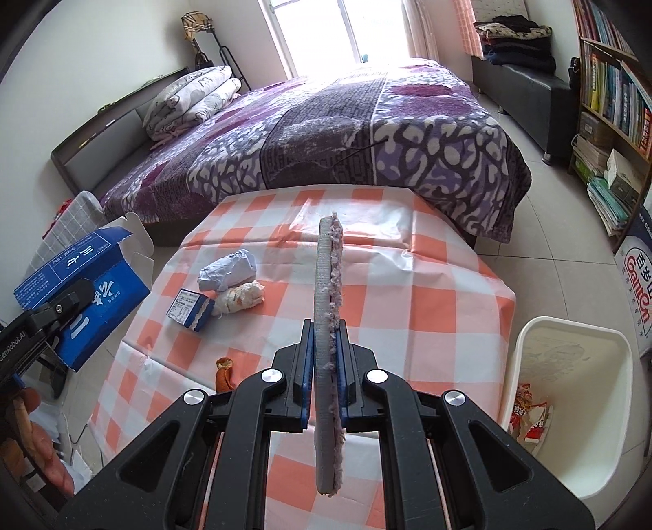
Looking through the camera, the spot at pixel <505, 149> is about 35.9 centimetres away.
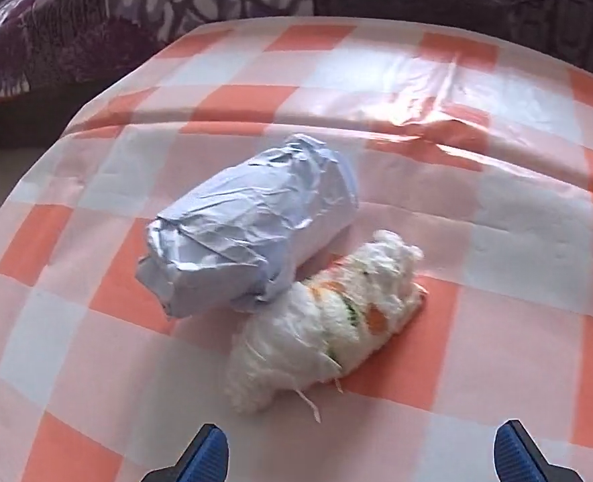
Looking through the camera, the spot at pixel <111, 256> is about 20.7 centimetres away.
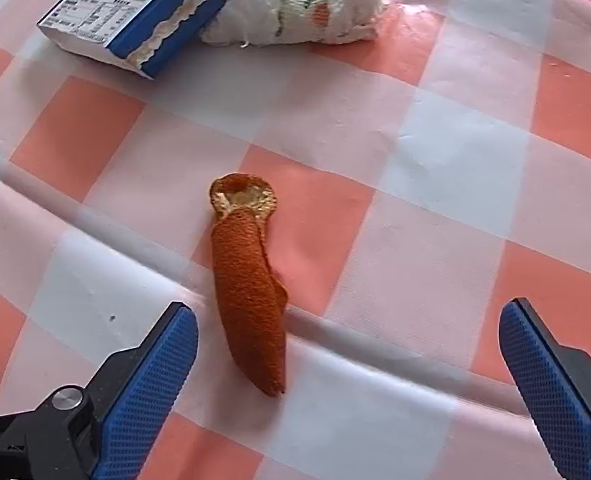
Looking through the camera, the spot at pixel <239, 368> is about 15.3 centimetres away.
